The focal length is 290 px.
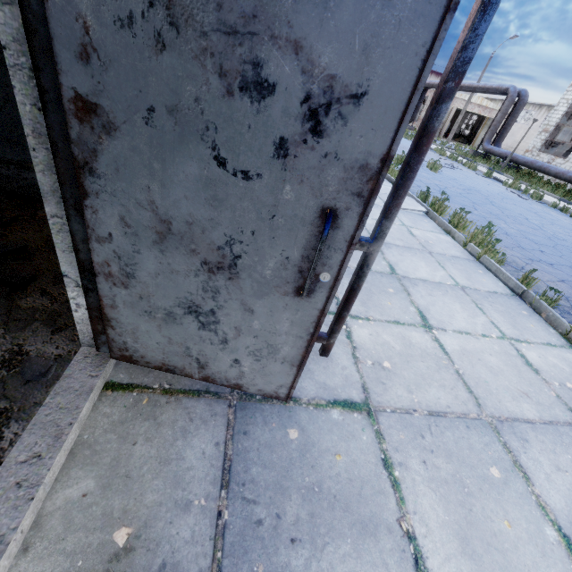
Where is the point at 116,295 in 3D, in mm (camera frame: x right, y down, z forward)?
(-889, 49, 1501)

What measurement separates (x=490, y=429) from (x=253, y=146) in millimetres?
2594

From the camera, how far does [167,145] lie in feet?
3.45

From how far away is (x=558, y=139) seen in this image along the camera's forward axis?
78.8ft

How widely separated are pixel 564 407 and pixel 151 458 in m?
3.40

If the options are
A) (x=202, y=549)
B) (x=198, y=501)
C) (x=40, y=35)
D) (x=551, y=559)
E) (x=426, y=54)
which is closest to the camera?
(x=426, y=54)

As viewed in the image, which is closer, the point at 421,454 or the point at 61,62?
the point at 61,62

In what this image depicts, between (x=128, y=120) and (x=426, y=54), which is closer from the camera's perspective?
(x=426, y=54)

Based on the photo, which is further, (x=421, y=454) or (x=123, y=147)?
(x=421, y=454)

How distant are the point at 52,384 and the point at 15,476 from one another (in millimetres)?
465

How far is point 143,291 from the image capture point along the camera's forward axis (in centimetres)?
147

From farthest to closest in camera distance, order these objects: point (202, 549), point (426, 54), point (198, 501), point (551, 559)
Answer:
point (551, 559) → point (198, 501) → point (202, 549) → point (426, 54)

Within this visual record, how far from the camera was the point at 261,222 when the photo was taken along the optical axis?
46.4 inches

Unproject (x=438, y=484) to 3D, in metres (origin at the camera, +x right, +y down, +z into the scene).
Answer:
(0.94, 1.22, 1.76)

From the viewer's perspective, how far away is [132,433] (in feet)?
5.23

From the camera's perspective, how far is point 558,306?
4.30m

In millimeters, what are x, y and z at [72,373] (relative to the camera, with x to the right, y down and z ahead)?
(-1255, 513, 1684)

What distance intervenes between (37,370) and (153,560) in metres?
1.16

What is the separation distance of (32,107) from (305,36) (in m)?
1.04

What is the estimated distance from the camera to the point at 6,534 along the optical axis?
3.67ft

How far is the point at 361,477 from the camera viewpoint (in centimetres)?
169

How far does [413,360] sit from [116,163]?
262 centimetres

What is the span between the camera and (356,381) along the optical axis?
226 cm
